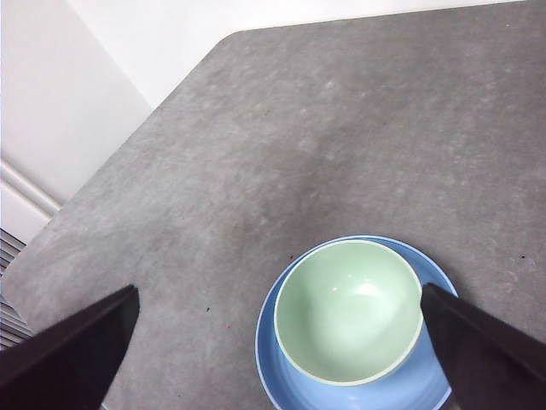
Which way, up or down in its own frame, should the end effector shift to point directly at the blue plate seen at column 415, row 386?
Down
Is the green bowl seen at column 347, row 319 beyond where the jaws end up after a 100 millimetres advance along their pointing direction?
Yep
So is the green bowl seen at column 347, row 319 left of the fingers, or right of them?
Right
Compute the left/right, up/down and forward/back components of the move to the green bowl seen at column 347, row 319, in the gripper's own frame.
68 millimetres to the right / 178 millimetres down / 216 millimetres forward
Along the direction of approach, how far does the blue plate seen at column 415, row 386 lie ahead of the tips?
Roughly 150 millimetres
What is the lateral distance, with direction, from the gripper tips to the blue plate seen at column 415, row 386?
117 millimetres to the right
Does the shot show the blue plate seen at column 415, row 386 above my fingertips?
Nope
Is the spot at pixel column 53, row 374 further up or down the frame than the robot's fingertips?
Down
